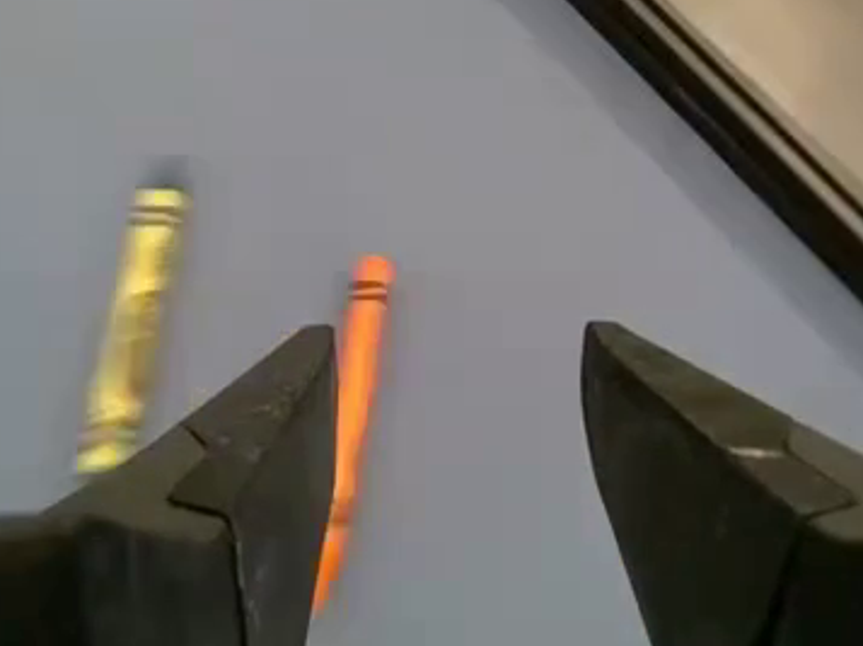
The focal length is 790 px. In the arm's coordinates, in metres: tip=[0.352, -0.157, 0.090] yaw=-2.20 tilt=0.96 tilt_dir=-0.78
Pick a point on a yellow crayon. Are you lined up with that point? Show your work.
Yellow crayon: pixel (129, 352)
Going straight down, the gripper lands at: (341, 542)
Offset right in the image: about -0.058 m
Offset up in the image: about 0.043 m
Image right, in the arm's axes = (cos(yaw), sin(yaw)) = (cos(-2.20), sin(-2.20)) = (-0.589, -0.808)
Image up, in the arm's axes = (-sin(yaw), cos(yaw)) = (0.808, -0.589)
Move = offset right * image right + offset up * image up = -0.058 * (-0.589, -0.808) + 0.043 * (0.808, -0.589) = (0.069, 0.022) m
Target = tip + move = (0.352, -0.157) + (0.069, 0.022) = (0.421, -0.135) m
Length of the move = sqrt(0.069^2 + 0.022^2) = 0.072 m
Lined up (within 0.02 m)? 0.072 >= 0.02, so no
